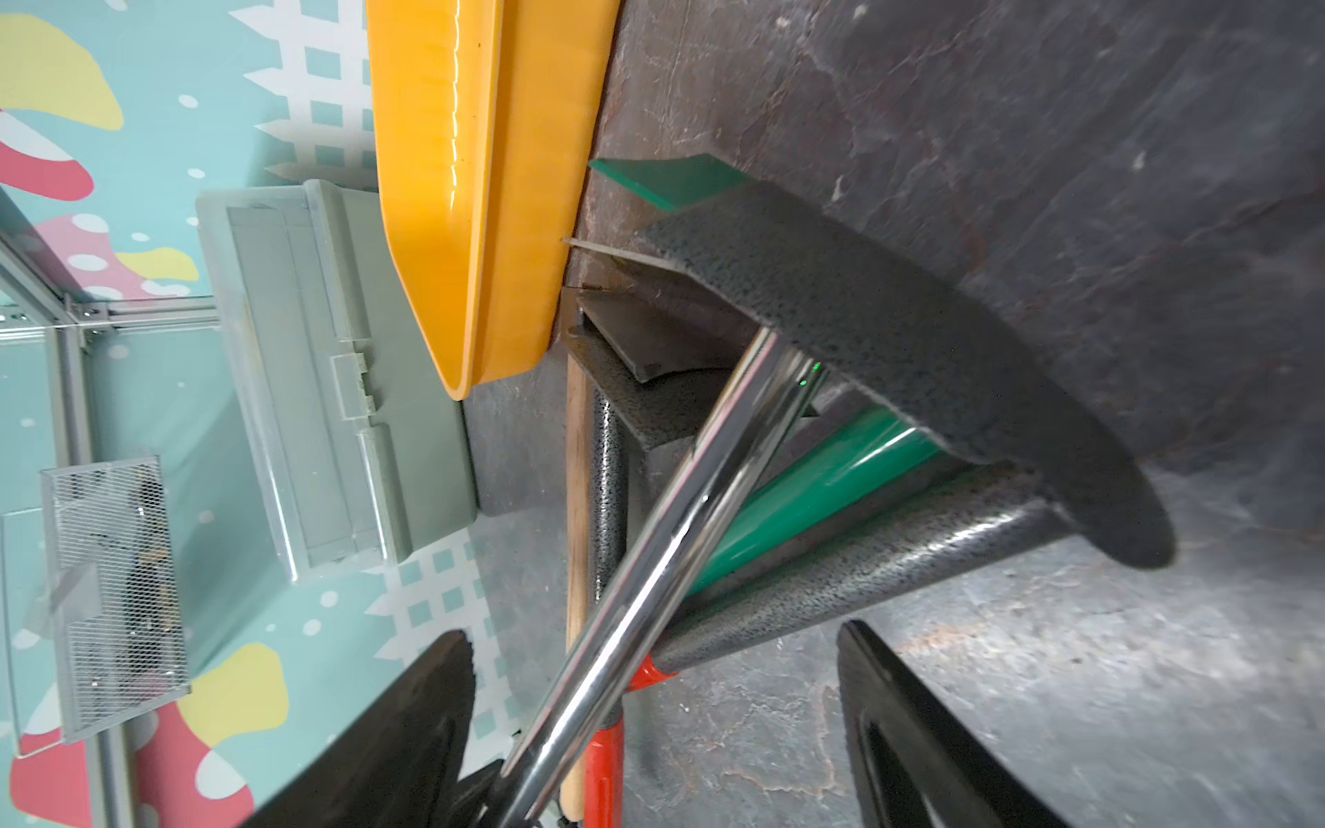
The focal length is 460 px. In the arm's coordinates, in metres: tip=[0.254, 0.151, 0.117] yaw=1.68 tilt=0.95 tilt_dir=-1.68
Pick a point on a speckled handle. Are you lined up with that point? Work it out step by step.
Speckled handle: at (824, 573)
Going straight down, the gripper lands at: (867, 534)
Offset right in the image ≈ -0.012 m
Offset up in the image ≈ -0.019 m
Image right, in the arm's axes = (cos(yaw), sin(yaw)) = (cos(1.68), sin(1.68)) = (-0.109, 0.994)
Image up, in the arm's axes = (-sin(yaw), cos(yaw)) = (-0.994, -0.109)
Move = offset right × image right + offset up × image up = -0.012 × (-0.109, 0.994) + (-0.019) × (-0.994, -0.109) = (0.020, -0.010) m
Goal = tip + move = (0.254, 0.151) + (0.020, -0.010) = (0.274, 0.141) m
Length of the move = √(0.020² + (-0.010)²) = 0.022 m
Lined up (within 0.02 m)? 0.022 ≥ 0.02, so no
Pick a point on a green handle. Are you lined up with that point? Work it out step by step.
Green handle: at (824, 465)
Going straight down, the gripper lands at: (867, 534)
Offset right in the image ≈ -0.022 m
Offset up in the image ≈ 0.011 m
Image right, in the arm's axes = (cos(yaw), sin(yaw)) = (cos(1.68), sin(1.68)) = (-0.109, 0.994)
Image up, in the arm's axes = (-sin(yaw), cos(yaw)) = (-0.994, -0.109)
Move = offset right × image right + offset up × image up = -0.022 × (-0.109, 0.994) + 0.011 × (-0.994, -0.109) = (-0.009, -0.023) m
Goal = tip + move = (0.254, 0.151) + (-0.009, -0.023) = (0.245, 0.128) m
Length of the move = √((-0.009)² + (-0.023)²) = 0.025 m
Lined up (within 0.02 m)? 0.025 ≥ 0.02, so no
